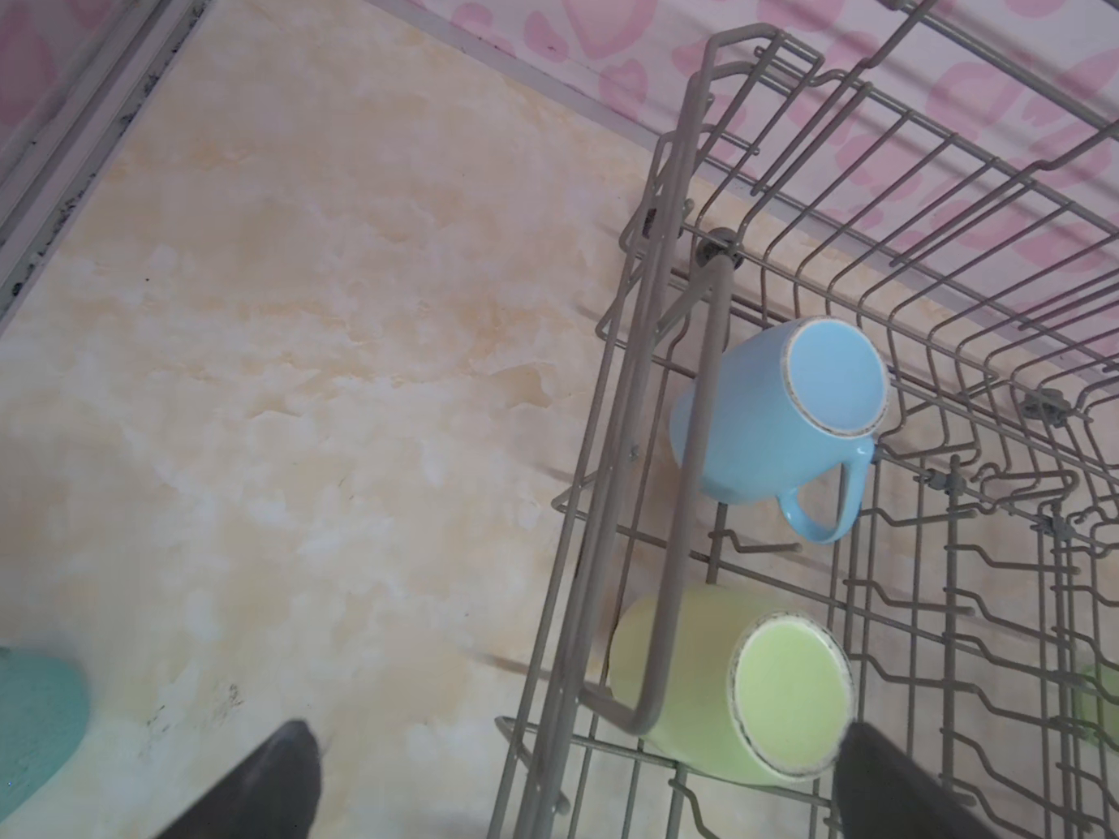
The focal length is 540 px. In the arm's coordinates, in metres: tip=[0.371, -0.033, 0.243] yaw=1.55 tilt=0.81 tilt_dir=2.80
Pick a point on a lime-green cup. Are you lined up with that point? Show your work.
Lime-green cup: at (757, 704)
Spot straight below the gripper: (436, 661)
Gap right in the picture ≈ 0.107 m
Gap up in the picture ≈ -0.008 m
Picture right, in the arm's axes = (cos(yaw), sin(yaw)) = (cos(1.55), sin(1.55)) = (0.021, 1.000)
Picture up, in the arm's axes = (-sin(yaw), cos(yaw)) = (-1.000, 0.021)
Move = gap right * picture right + gap up * picture up = 0.107 * (0.021, 1.000) + (-0.008) * (-1.000, 0.021) = (0.010, 0.107) m
Target = tip + move = (0.371, -0.033) + (0.010, 0.107) = (0.381, 0.074) m
Distance to move = sqrt(0.010^2 + 0.107^2) = 0.107 m
Lined up (within 0.02 m)? 0.107 >= 0.02, so no
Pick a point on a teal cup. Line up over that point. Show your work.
Teal cup: at (800, 384)
Spot straight below the gripper: (436, 661)
Gap right in the picture ≈ 0.141 m
Gap up in the picture ≈ 0.117 m
Picture right, in the arm's axes = (cos(yaw), sin(yaw)) = (cos(1.55), sin(1.55)) = (0.021, 1.000)
Picture up, in the arm's axes = (-sin(yaw), cos(yaw)) = (-1.000, 0.021)
Move = gap right * picture right + gap up * picture up = 0.141 * (0.021, 1.000) + 0.117 * (-1.000, 0.021) = (-0.114, 0.143) m
Target = tip + move = (0.371, -0.033) + (-0.114, 0.143) = (0.257, 0.110) m
Distance to move = sqrt((-0.114)^2 + 0.143^2) = 0.183 m
Lined up before the move (within 0.02 m)? 0.183 >= 0.02, so no
